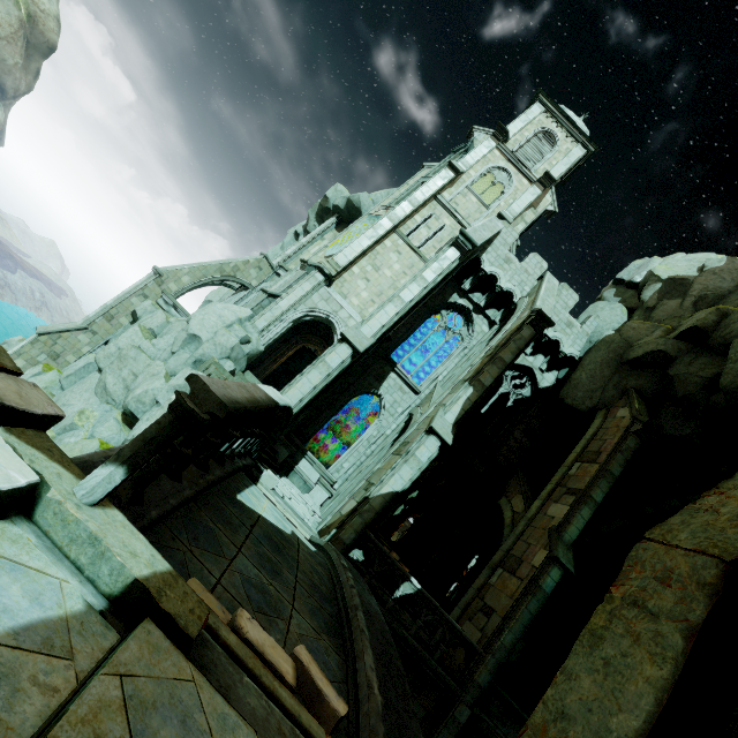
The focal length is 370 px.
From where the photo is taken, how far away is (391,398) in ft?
60.9

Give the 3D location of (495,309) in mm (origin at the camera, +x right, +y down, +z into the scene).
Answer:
(6977, -3282, 20391)

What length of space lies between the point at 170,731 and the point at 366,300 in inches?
730

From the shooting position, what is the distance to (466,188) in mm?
22094

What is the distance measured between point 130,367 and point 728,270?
2937cm

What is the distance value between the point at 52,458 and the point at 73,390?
18.0m

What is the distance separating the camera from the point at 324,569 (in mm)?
6980

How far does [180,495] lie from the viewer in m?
3.56

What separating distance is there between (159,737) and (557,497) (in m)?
15.7

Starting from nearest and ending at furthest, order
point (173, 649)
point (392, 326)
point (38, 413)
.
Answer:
point (173, 649), point (38, 413), point (392, 326)

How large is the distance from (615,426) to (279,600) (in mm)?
15720

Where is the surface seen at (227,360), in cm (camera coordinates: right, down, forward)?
(-607, -37, 1587)

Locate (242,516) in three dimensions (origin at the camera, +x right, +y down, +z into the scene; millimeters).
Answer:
(-1831, 2132, 5352)

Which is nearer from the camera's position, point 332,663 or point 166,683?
point 166,683

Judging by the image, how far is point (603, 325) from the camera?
65.8 ft

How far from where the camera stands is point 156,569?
2355 millimetres

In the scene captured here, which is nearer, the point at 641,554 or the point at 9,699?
the point at 9,699

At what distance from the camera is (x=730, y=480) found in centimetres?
379

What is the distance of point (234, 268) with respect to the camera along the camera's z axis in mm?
23875

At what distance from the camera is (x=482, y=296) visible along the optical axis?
66.5ft

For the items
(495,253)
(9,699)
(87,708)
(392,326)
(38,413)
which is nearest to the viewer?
(9,699)

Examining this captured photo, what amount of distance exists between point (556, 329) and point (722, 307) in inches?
256

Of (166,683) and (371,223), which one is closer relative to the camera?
(166,683)
